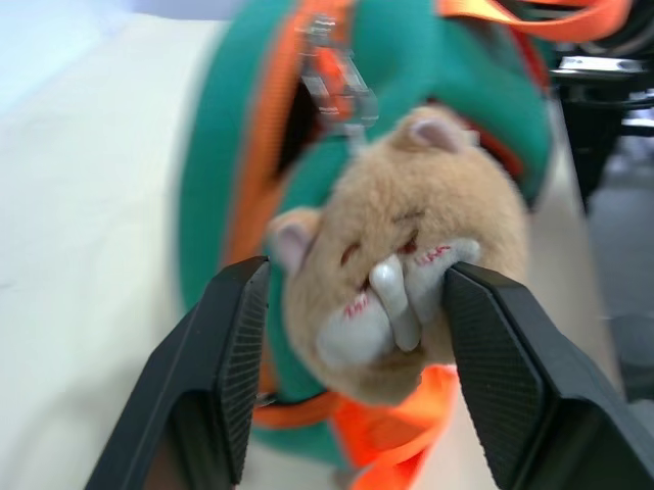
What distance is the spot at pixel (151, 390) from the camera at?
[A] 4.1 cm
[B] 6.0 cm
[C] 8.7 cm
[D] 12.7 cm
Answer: [B]
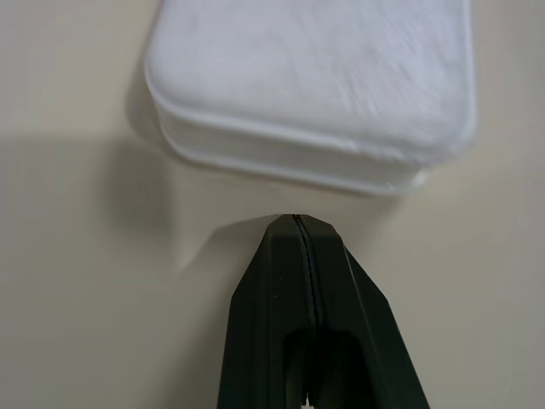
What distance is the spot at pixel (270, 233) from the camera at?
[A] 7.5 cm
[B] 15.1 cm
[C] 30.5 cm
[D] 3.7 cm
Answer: [A]
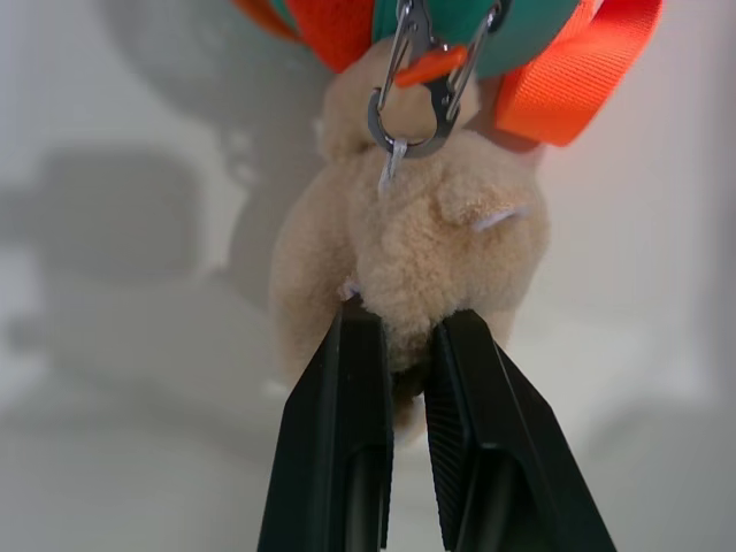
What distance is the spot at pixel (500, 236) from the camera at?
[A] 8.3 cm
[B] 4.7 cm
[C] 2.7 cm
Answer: [A]
